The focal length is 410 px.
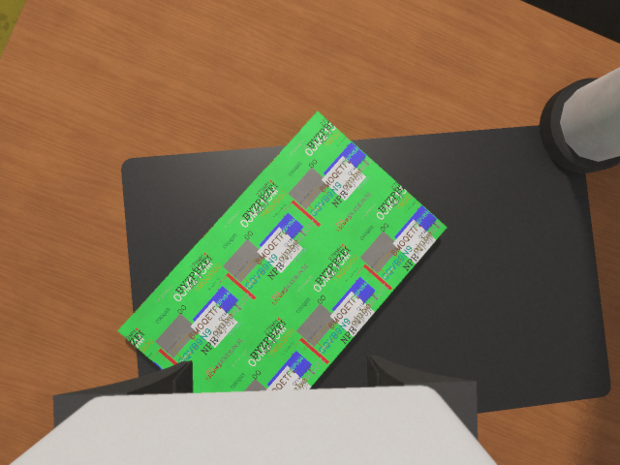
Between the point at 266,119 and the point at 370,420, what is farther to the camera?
the point at 266,119

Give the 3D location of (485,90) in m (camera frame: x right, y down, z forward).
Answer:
(0.174, -0.141, 0.409)

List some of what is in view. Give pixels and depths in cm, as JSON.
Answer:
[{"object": "box", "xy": [287, 270], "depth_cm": 36.3}]

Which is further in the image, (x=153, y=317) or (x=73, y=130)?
(x=73, y=130)

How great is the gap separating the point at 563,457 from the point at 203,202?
0.424 metres

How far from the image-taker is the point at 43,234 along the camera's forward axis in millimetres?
375

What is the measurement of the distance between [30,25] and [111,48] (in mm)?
76

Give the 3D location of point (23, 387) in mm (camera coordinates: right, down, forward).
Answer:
(-256, 138, 369)

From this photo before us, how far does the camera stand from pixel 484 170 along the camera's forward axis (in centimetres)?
40.5

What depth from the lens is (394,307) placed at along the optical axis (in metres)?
0.394

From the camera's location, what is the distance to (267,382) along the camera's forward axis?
35.8 centimetres

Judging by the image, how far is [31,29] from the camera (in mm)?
381

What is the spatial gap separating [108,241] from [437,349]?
324 millimetres

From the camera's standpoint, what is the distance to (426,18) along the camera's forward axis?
407 millimetres

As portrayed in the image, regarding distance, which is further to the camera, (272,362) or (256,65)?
(256,65)

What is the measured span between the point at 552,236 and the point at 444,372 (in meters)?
0.171

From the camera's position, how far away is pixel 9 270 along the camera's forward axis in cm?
37.1

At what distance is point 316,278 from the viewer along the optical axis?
36.5cm
